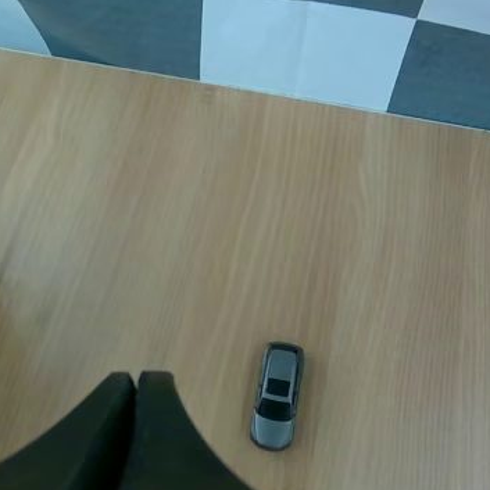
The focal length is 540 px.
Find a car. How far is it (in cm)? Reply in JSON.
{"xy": [283, 358], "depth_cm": 34.1}
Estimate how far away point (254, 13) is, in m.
0.40
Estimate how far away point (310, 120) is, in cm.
43.1
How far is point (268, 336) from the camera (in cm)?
36.7
